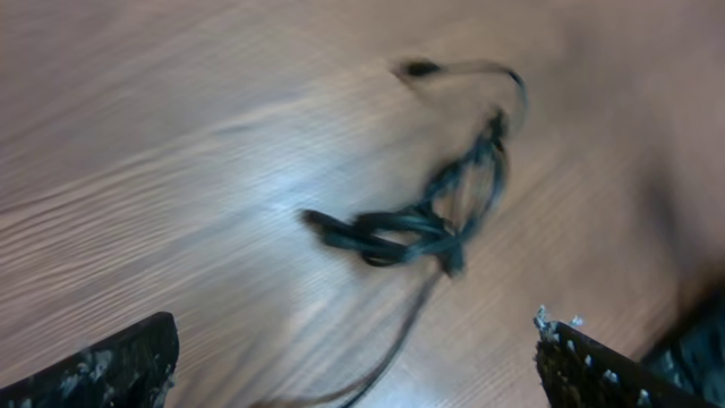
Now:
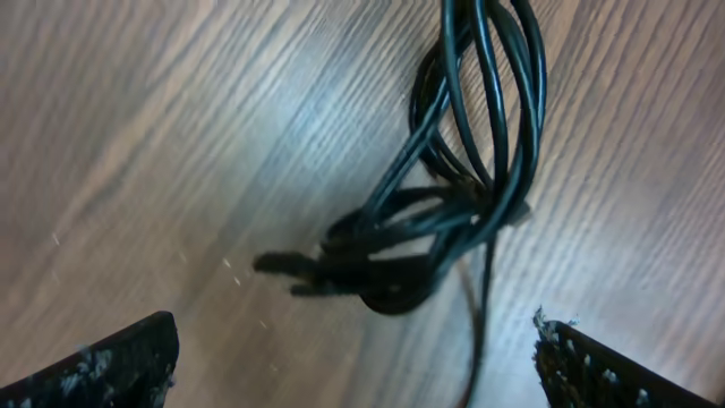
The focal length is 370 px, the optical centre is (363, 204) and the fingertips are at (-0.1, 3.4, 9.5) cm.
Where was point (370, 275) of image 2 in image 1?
[370, 241]
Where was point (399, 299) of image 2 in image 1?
[389, 259]
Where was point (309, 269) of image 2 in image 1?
[336, 228]
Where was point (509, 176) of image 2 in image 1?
[472, 224]
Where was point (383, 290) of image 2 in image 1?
[375, 252]
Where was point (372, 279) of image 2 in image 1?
[370, 243]
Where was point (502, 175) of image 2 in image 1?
[469, 222]
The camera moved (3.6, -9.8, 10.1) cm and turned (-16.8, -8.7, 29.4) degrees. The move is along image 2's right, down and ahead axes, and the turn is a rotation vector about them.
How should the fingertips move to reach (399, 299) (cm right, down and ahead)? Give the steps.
Match in image 1: (389, 259)
Lens distortion: small
With the camera's turn undone = (389, 259) rotated by (16.8, 8.7, -29.4) degrees = (441, 119)
Disparity in y = 119 - 299 = -180 px
Pixels from centre = 119 - 204 = -85 px
Depth = (focal length * move down - pixels from centre * move ahead) / disparity = (370 * (-9.8) - (-85) * 10.1) / (-180) = (-3626 - (-858.5)) / (-180) = -2767.5 / (-180) = 15.4 cm
Right of the camera = (x - centre x) * depth / focal length = (399 - 363) * 15.4 / 370 = 1.5 cm
Down from the camera = (y - centre y) * depth / focal length = (299 - 204) * 15.4 / 370 = 4.0 cm
Offset = (right, down, depth) - fingertips = (1.5, 4.0, 15.4) - (-0.1, 3.4, 9.5) = (1.6, 0.6, 5.9) cm
Would the fingertips close on that exact spot? no
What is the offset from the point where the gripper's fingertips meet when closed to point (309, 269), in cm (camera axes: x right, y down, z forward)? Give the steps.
Match in image 1: (336, 228)
Lens distortion: small
With the camera's turn undone = (336, 228) rotated by (16.8, 8.7, -29.4) degrees = (378, 119)
Disparity in y = 119 - 269 = -150 px
Pixels from centre = 119 - 204 = -85 px
Depth = (focal length * move down - pixels from centre * move ahead) / disparity = (370 * (-9.8) - (-85) * 10.1) / (-150) = (-3626 - (-858.5)) / (-150) = -2767.5 / (-150) = 18.4 cm
Right of the camera = (x - centre x) * depth / focal length = (309 - 363) * 18.4 / 370 = -2.7 cm
Down from the camera = (y - centre y) * depth / focal length = (269 - 204) * 18.4 / 370 = 3.2 cm
Offset = (right, down, depth) - fingertips = (-2.7, 3.2, 18.4) - (-0.1, 3.4, 9.5) = (-2.6, -0.2, 8.9) cm
Would the fingertips close on that exact spot? no
